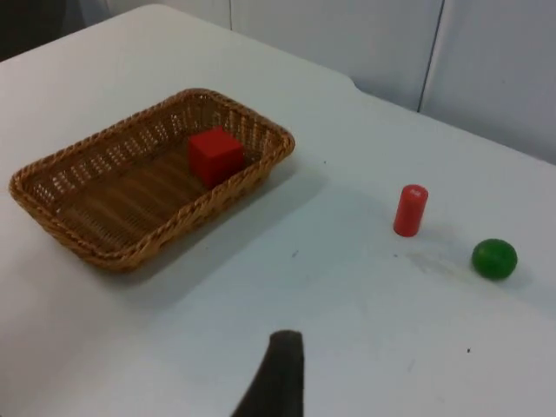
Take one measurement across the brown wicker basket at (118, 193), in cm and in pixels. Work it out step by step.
True size ≈ 29.3 cm
Opposite edges: (49, 233), (270, 122)
Size in pixels = √((270 - 49)² + (233 - 122)²) = 247 px
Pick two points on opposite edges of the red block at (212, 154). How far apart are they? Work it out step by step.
True size ≈ 6.8 cm
Opposite edges: (191, 169), (236, 139)
Size in pixels = √((236 - 191)² + (169 - 139)²) = 54 px
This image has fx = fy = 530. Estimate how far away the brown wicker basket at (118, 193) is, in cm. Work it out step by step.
Distance = focal length · true size / size in pixels = 530 · 29.3 / 247 = 62.9 cm
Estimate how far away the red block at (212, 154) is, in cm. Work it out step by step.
Distance = focal length · true size / size in pixels = 530 · 6.8 / 54 = 66.7 cm
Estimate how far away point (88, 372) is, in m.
0.486
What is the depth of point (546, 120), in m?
0.731
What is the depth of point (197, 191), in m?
0.647
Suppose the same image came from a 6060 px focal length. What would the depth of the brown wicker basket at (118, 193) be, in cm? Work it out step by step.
Distance = focal length · true size / size in pixels = 6060 · 29.3 / 247 = 718.9 cm
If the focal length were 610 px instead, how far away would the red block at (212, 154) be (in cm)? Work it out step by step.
Distance = focal length · true size / size in pixels = 610 · 6.8 / 54 = 76.8 cm
